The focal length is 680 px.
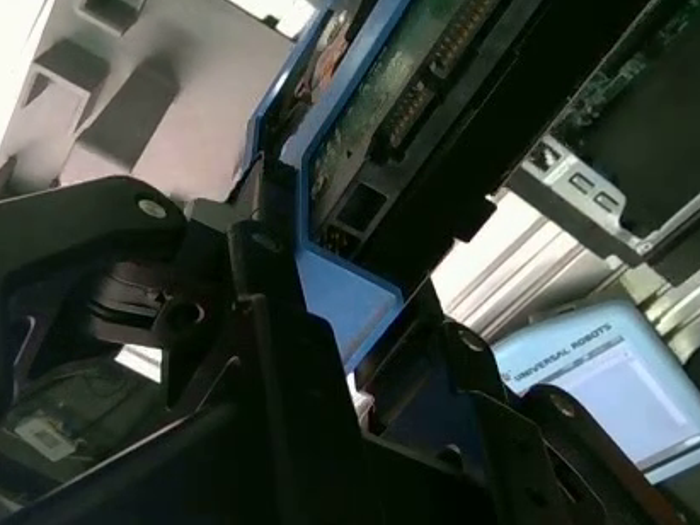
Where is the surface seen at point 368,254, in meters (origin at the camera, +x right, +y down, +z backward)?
(0.003, -0.001, -0.134)

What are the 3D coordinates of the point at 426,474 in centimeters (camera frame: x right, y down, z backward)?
(1.0, 2.9, -9.2)

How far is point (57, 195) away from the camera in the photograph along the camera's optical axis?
0.325 ft

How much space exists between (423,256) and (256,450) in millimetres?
63

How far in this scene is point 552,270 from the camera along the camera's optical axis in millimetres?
532

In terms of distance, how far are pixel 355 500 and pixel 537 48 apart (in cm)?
7.9

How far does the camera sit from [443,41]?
118mm

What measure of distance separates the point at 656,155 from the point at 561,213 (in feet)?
0.214

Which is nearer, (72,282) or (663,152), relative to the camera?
(72,282)

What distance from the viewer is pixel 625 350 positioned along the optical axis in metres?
0.530

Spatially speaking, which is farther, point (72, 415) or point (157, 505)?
point (72, 415)

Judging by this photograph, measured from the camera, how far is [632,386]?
21.86 inches

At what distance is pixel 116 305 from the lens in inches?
4.14

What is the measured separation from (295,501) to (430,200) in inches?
2.85

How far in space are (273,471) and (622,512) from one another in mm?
64

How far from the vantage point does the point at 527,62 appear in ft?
0.375

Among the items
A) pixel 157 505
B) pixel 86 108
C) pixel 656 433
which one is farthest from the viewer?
pixel 656 433

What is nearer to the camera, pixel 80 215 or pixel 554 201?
pixel 80 215

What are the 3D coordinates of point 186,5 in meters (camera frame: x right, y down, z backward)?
(-0.100, -0.157, -0.405)

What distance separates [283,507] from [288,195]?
0.273 ft

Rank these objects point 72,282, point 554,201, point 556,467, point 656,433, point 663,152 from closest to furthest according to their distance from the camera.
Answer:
point 72,282, point 556,467, point 554,201, point 663,152, point 656,433

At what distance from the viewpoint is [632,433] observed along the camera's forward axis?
59.3 cm

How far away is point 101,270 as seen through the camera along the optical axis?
99 mm
